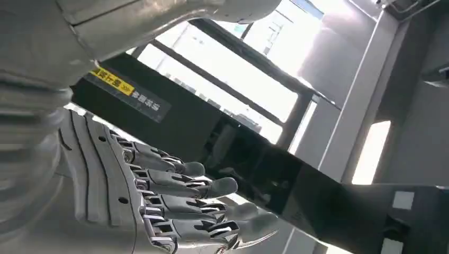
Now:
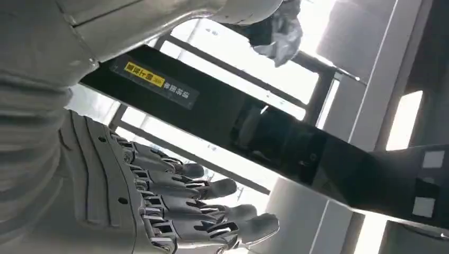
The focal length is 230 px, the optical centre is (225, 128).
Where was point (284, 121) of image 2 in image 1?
[257, 142]
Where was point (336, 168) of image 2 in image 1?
[307, 197]
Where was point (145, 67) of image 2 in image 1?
[114, 72]
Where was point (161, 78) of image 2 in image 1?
[130, 85]
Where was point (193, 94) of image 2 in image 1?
[164, 107]
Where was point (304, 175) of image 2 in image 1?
[274, 203]
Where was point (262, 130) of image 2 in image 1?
[235, 152]
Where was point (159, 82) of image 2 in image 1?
[127, 90]
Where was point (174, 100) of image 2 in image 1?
[142, 111]
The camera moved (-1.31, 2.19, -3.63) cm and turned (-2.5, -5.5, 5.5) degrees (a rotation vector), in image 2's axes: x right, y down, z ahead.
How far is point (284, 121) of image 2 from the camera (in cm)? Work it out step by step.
In image 1: (257, 142)
Lens distortion: small
Without the rotation = (257, 142) rotated by (2.5, 5.5, -5.5) degrees = (281, 128)
Disparity in y = 128 − 121 = 7 px, too small to triangulate
Depth ≈ 56.0 cm
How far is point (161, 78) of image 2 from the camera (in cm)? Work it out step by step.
In image 1: (130, 85)
Lens distortion: small
Without the rotation = (130, 85) rotated by (2.5, 5.5, -5.5) degrees = (150, 84)
Disparity in x = 150 − 161 = -11 px
Pixels from centre = 150 − 225 = -75 px
Depth = (focal length × move right − pixels from centre × move ahead) / disparity = (230 × (-1.31) − (-75) × (-3.63)) / (-11) = (-301.3 − 272.25) / (-11) = -573.55 / (-11) = 52.1 cm
